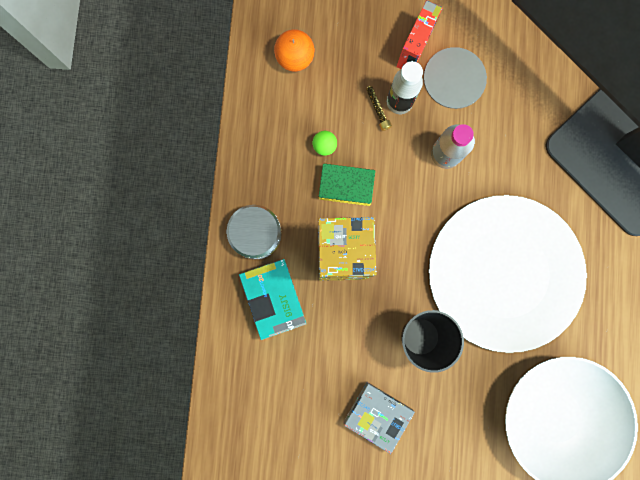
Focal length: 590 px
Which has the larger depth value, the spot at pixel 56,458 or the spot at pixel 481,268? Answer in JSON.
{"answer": "spot at pixel 56,458"}
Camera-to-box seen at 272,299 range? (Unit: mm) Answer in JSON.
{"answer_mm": 914}
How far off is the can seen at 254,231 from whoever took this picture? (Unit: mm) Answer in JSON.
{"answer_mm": 922}
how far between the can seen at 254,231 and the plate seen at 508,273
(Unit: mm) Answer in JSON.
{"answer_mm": 414}
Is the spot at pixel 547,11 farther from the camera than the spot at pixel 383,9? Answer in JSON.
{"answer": false}
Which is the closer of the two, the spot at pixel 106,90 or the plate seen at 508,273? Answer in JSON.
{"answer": "plate seen at 508,273"}
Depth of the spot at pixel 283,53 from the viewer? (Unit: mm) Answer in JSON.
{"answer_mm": 933}
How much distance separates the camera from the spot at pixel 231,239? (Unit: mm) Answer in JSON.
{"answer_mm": 921}
